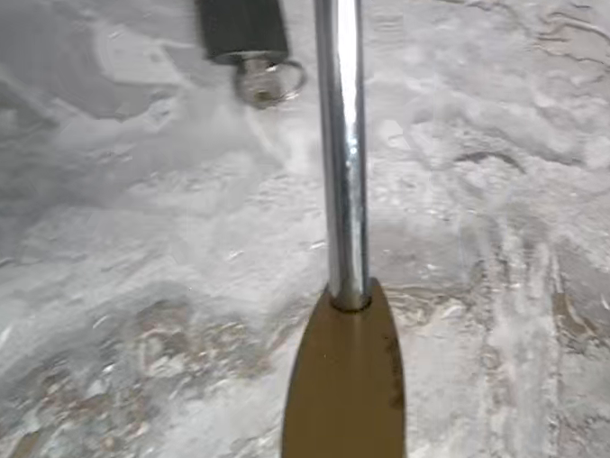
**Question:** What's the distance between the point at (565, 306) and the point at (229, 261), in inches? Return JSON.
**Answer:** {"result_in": 6.4}

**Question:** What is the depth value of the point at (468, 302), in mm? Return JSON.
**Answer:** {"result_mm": 263}

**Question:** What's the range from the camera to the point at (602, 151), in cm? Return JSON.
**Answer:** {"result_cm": 30.5}

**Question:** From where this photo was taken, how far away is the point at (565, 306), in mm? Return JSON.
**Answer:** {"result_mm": 281}

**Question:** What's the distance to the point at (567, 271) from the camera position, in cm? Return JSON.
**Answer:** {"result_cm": 28.5}

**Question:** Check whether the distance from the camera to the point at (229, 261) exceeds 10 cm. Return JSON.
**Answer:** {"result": true}

